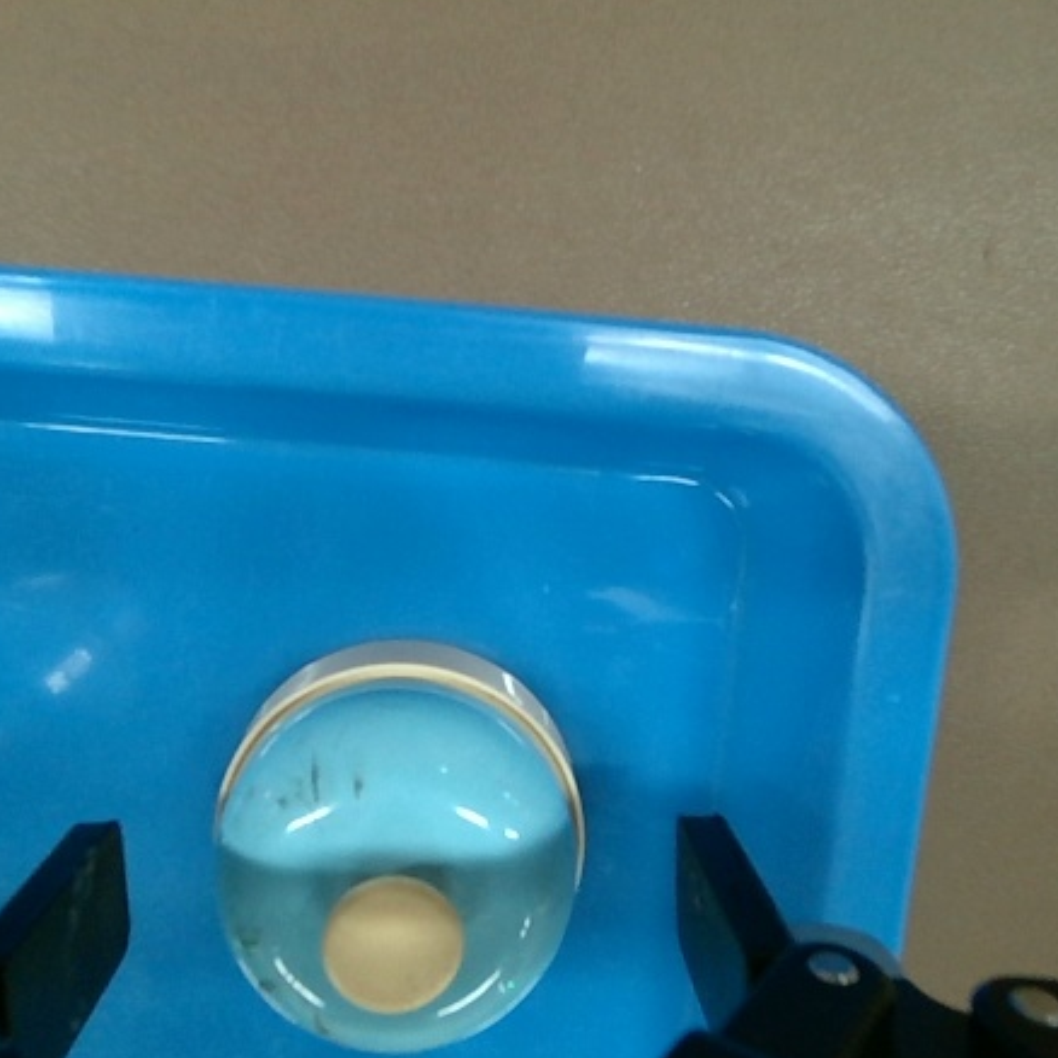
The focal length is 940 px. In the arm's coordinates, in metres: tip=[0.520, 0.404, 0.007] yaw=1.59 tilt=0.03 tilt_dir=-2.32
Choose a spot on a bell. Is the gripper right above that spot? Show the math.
Bell: pixel (402, 844)
Going straight down, the gripper lands at: (400, 834)
Error right in the picture ≈ 0.002 m
Error up in the picture ≈ 0.010 m
Picture right, in the arm's axes = (cos(yaw), sin(yaw)) = (cos(1.59), sin(1.59)) = (-0.019, 1.000)
Picture up, in the arm's axes = (-sin(yaw), cos(yaw)) = (-1.000, -0.019)
Move = error right · picture right + error up · picture up = 0.002 · (-0.019, 1.000) + 0.010 · (-1.000, -0.019) = (-0.010, 0.002) m
Goal = tip + move = (0.520, 0.404) + (-0.010, 0.002) = (0.510, 0.406) m
Length of the move = √((-0.010)² + 0.002²) = 0.010 m
Lined up (within 0.02 m)? 0.010 < 0.02, so yes
